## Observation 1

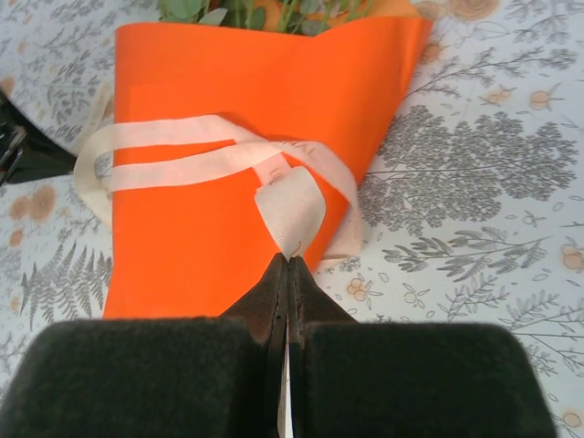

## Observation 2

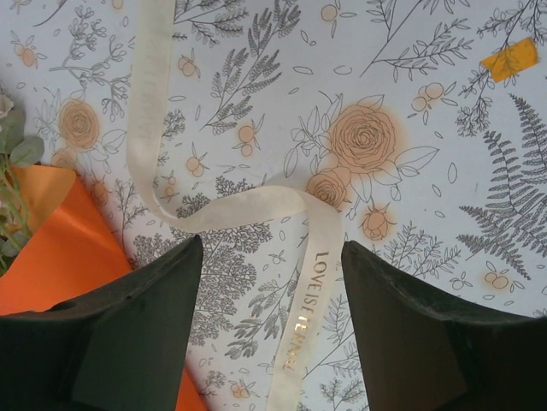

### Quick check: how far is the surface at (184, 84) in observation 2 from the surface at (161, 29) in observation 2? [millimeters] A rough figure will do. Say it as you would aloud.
Thirty-nine millimetres.

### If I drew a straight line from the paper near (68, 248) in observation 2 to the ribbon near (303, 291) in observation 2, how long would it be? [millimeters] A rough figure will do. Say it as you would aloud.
One hundred seventy-eight millimetres.

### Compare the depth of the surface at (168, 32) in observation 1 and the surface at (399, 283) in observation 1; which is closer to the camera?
The surface at (399, 283) in observation 1.

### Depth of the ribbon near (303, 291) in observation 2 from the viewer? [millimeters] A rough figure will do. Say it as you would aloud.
Two hundred forty-eight millimetres.

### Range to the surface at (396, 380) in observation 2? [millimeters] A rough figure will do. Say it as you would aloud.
Eighty-four millimetres.

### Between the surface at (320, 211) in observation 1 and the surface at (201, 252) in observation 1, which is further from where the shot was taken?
The surface at (201, 252) in observation 1.

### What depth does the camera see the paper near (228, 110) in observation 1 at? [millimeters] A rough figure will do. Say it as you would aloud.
Three hundred seventeen millimetres.

